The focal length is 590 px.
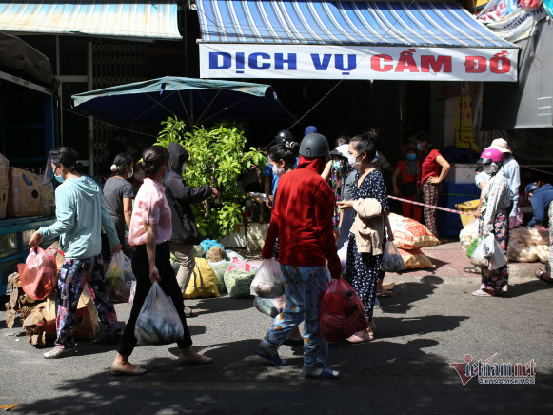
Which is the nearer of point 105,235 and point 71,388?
point 71,388

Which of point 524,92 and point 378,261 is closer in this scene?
point 378,261

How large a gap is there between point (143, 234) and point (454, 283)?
4.95 meters

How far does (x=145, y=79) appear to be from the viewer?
11525 mm

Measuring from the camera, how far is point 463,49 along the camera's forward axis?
9.53 metres

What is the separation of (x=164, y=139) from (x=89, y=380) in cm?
478

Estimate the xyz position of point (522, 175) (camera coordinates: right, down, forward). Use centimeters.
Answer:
(460, -60, 1121)

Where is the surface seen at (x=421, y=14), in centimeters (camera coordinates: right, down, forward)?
(273, -364, 1128)

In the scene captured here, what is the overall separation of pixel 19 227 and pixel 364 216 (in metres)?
3.88

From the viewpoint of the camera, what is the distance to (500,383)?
4.44 metres

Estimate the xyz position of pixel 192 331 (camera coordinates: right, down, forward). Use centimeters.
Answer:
(-82, 122, 582)

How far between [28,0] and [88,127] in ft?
8.20

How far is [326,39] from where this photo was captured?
962 cm

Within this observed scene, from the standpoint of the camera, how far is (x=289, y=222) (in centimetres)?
447

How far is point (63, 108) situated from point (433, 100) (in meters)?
7.58

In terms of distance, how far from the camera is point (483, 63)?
965 centimetres

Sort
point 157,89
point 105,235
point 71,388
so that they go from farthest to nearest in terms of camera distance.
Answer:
point 157,89 > point 105,235 > point 71,388

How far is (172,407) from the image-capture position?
13.0ft

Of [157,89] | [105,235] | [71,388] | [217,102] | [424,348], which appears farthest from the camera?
[217,102]

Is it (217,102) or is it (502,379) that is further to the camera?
(217,102)

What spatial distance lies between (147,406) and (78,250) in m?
1.58

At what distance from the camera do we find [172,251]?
246 inches

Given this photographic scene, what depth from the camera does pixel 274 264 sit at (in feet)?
15.6
